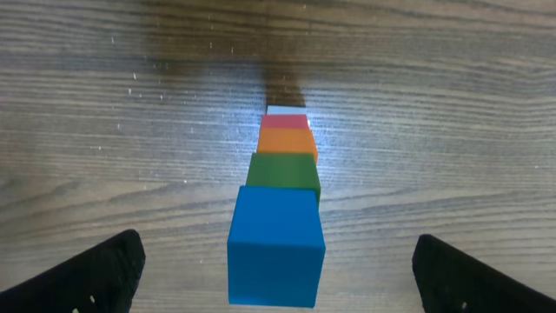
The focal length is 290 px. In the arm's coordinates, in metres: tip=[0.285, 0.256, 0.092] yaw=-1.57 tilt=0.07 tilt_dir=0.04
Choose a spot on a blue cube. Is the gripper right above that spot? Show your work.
Blue cube: pixel (277, 243)
Spot straight below the gripper: (277, 246)
Offset right in the image: about 0.000 m
Offset up in the image: about 0.010 m
Image right, in the arm's axes = (cos(yaw), sin(yaw)) = (cos(-1.57), sin(-1.57)) = (0.001, -1.000)
Image up, in the arm's axes = (-sin(yaw), cos(yaw)) = (1.000, 0.001)
Move = offset right * image right + offset up * image up = 0.000 * (0.001, -1.000) + 0.010 * (1.000, 0.001) = (0.010, 0.000) m
Goal = tip + move = (0.285, 0.256) + (0.010, 0.000) = (0.295, 0.256) m
Distance to move = sqrt(0.010^2 + 0.000^2) = 0.010 m
Lined up (within 0.02 m)? 0.010 < 0.02, so yes
